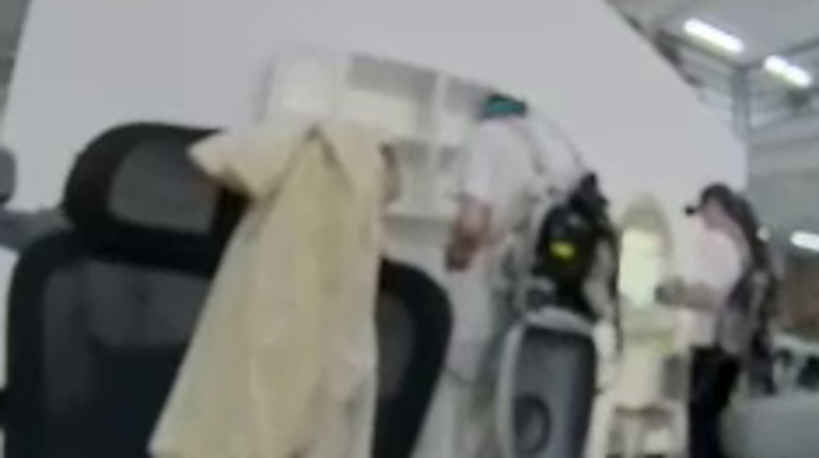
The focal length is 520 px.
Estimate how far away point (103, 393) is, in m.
0.531
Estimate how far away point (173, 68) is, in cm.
202.0
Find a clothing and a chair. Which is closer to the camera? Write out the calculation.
Clothing: pixel (285, 358), depth ≈ 42.0 cm
Chair: pixel (75, 396), depth ≈ 52.5 cm
Compare the depths: 42.0 < 52.5
Closer: clothing
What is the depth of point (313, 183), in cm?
46.5
